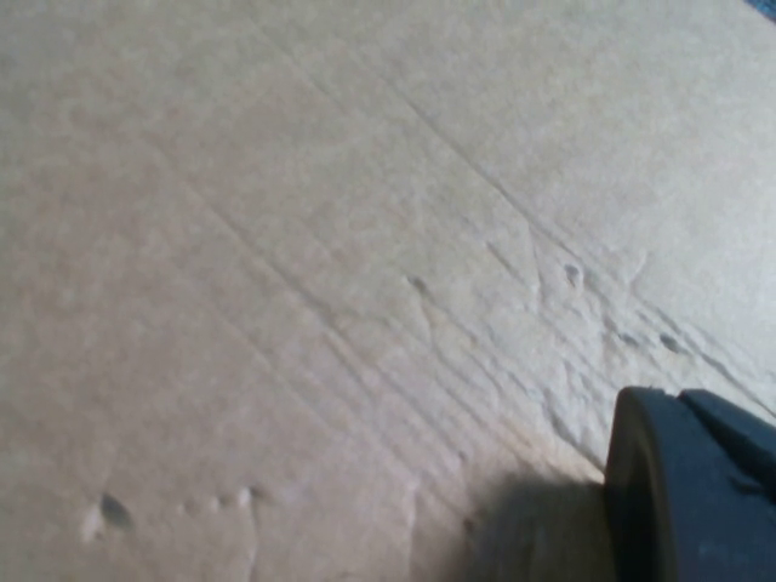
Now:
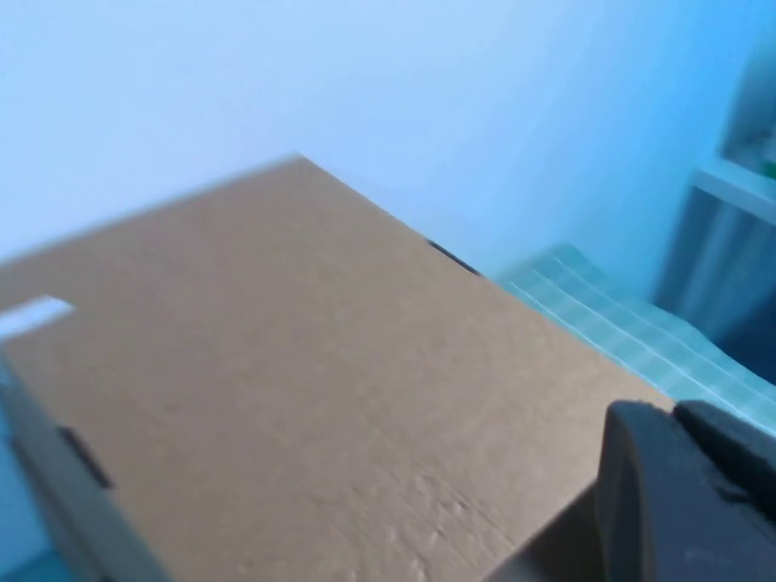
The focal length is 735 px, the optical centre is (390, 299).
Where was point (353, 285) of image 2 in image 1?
out of view
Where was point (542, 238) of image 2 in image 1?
out of view
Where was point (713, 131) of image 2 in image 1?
out of view
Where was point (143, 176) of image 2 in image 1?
out of view
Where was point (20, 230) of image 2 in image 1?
out of view
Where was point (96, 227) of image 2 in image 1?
out of view
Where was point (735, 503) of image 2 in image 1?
on the gripper
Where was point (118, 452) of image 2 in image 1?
out of view
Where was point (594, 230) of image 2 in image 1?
out of view
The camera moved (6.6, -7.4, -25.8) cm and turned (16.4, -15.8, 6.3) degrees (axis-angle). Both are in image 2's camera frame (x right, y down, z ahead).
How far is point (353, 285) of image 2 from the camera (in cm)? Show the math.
In image 1: out of view, so can't triangulate
Estimated depth ≈ 52.9 cm
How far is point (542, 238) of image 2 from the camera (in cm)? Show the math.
In image 1: out of view, so can't triangulate
Estimated depth ≈ 100.9 cm
